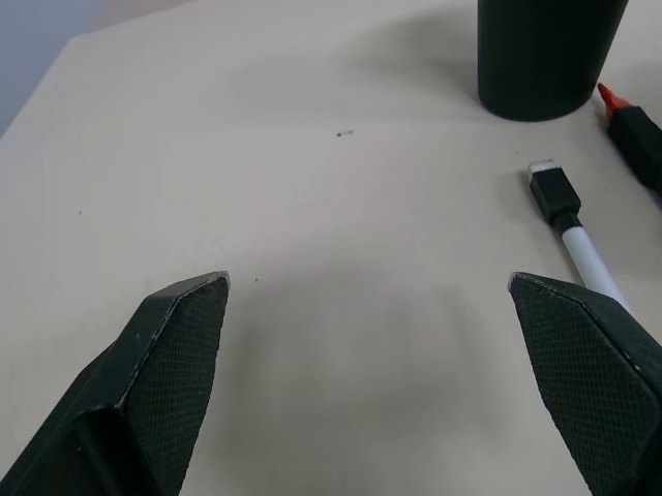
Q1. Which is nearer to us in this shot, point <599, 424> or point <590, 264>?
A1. point <599, 424>

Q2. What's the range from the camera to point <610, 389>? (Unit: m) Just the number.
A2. 0.065

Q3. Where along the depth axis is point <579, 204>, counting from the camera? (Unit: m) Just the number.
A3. 0.166

